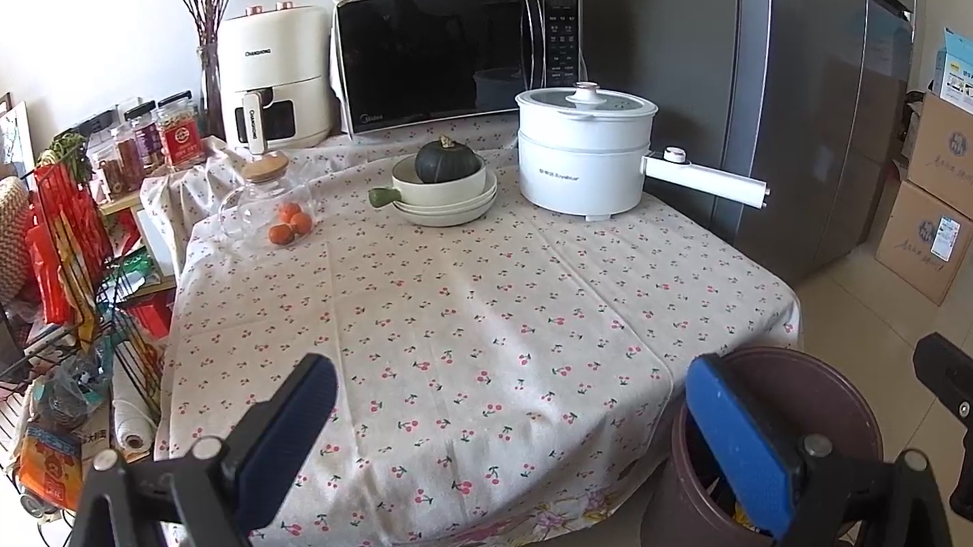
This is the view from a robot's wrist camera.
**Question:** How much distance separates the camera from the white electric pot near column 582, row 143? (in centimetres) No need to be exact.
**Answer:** 59 centimetres.

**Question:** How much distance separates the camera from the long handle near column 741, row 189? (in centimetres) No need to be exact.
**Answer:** 55 centimetres.

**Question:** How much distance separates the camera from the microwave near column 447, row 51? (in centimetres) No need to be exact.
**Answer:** 68 centimetres.

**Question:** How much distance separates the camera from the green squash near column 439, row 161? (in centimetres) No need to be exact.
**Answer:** 63 centimetres.

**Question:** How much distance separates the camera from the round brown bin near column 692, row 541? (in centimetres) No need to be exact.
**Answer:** 33 centimetres.

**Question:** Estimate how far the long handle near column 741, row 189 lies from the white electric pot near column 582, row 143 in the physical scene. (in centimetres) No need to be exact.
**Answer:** 25 centimetres.

